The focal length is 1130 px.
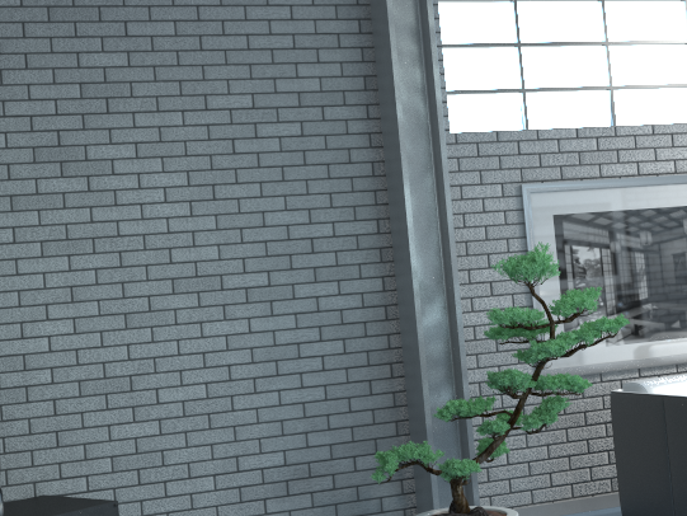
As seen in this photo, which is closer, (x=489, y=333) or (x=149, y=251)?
(x=489, y=333)

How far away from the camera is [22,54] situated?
5.07 meters

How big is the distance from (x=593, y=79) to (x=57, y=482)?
3601 millimetres

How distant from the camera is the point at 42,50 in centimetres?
511

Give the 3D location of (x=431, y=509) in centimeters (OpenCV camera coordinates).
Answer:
(41, 118, 533)

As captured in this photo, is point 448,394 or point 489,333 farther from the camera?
point 448,394

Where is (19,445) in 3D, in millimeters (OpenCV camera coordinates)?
(-1447, 838, 4948)

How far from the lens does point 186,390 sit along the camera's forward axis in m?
5.23

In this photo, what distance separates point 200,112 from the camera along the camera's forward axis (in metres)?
5.35

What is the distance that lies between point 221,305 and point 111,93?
1119mm

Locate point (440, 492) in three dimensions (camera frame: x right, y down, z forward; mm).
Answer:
(459, 1122, 5409)

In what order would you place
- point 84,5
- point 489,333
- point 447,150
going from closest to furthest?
point 489,333 < point 84,5 < point 447,150

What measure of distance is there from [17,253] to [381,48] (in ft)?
6.53

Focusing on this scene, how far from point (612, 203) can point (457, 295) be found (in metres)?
1.20

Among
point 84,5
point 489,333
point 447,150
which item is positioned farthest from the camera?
point 447,150

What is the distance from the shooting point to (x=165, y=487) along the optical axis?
5.16m

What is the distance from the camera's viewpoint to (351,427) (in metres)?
5.50

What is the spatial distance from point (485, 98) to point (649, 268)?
1.27 m

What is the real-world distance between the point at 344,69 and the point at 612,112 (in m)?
1.66

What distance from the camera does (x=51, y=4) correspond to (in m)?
5.14

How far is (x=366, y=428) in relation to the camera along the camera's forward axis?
18.1 feet

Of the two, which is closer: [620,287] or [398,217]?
[398,217]

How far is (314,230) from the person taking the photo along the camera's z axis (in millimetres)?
5508
